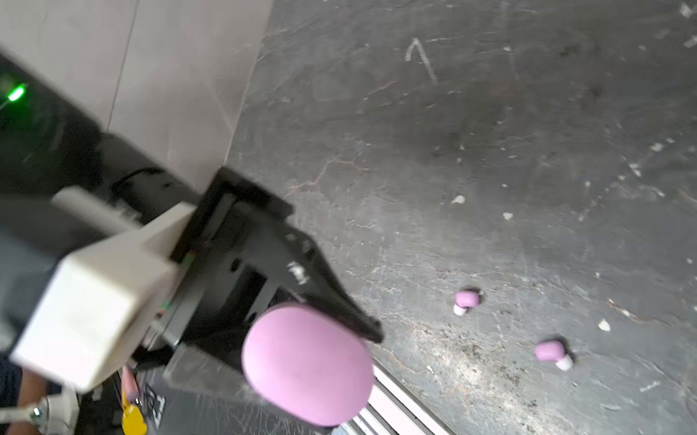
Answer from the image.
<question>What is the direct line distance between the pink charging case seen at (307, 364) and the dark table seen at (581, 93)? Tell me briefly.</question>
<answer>31.3 cm or so.</answer>
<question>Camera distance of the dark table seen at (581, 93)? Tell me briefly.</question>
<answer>Close to 31.4 cm.</answer>
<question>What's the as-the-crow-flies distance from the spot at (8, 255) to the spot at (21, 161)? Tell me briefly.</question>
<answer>Approximately 8.7 cm.</answer>
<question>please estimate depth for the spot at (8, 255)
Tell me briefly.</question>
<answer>The depth is 9.0 cm.</answer>
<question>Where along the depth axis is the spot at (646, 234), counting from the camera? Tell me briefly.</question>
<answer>About 26.7 cm from the camera.</answer>
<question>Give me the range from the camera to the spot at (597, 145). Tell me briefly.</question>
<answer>It's 29.9 cm away.</answer>
